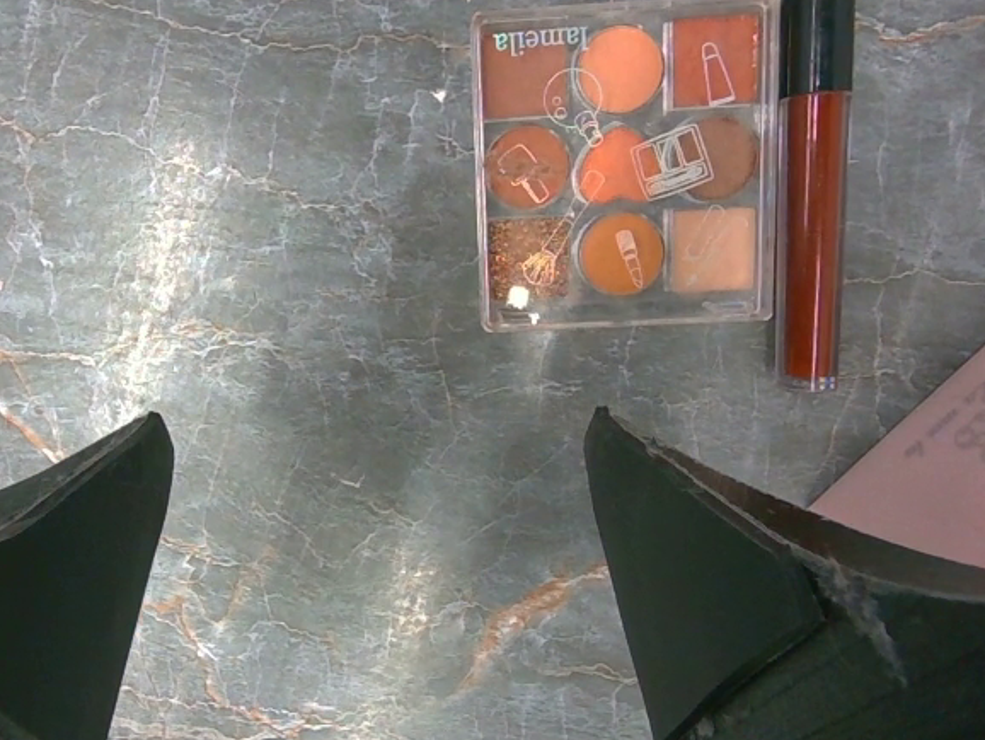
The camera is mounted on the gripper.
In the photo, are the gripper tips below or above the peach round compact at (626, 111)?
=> below
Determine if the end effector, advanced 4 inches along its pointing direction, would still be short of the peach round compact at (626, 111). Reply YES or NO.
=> NO
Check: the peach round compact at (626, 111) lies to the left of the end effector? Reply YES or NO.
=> NO
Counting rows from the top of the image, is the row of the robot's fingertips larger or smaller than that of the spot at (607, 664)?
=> smaller
